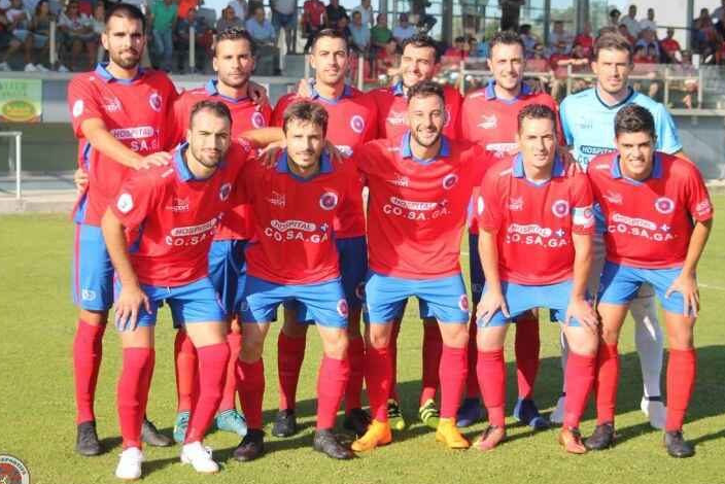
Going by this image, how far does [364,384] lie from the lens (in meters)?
6.74

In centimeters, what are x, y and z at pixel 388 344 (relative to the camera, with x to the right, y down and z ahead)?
(15, 57, 562)

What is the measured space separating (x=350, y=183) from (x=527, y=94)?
135 cm

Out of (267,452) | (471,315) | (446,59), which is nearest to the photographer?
(267,452)

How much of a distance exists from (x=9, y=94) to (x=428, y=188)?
15.2 metres

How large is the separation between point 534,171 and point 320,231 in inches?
46.1

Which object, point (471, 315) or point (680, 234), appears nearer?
point (680, 234)

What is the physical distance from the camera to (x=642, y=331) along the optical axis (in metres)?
6.13

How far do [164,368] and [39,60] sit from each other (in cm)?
1370

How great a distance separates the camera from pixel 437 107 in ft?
17.5

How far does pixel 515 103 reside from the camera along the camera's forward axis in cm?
601

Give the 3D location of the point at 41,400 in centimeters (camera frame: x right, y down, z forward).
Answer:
(-194, 96, 616)

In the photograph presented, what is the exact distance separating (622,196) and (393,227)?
49.0 inches

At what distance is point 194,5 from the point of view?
825 inches

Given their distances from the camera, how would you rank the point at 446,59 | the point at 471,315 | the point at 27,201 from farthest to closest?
the point at 446,59, the point at 27,201, the point at 471,315

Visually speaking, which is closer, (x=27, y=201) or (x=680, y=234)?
(x=680, y=234)

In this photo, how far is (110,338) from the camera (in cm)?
787

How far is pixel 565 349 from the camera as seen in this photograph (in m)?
6.11

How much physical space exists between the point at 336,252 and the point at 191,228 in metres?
0.85

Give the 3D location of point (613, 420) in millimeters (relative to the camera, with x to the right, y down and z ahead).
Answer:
(1374, 979, 5545)

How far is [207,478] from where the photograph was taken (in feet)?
16.1

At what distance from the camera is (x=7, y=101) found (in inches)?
741

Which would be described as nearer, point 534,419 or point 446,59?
point 534,419
